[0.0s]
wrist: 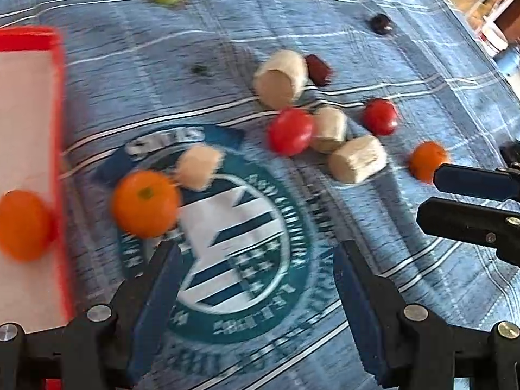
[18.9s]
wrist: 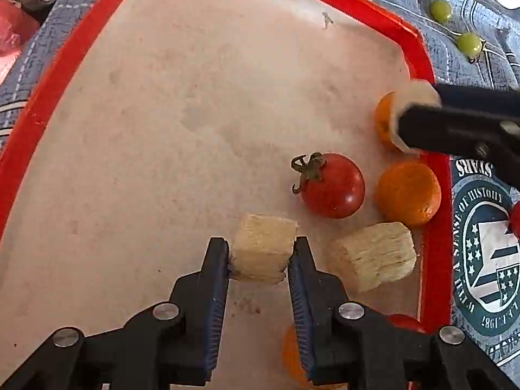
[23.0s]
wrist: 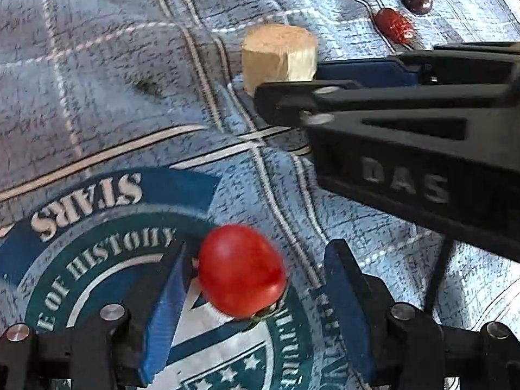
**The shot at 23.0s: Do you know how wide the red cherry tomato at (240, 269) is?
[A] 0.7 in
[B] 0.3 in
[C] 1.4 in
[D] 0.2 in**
C

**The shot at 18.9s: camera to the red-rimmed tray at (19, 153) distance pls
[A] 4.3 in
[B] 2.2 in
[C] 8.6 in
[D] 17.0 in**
A

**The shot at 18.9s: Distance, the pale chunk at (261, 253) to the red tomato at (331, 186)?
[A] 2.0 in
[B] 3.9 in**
A

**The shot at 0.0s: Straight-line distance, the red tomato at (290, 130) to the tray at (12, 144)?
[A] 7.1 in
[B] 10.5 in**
A

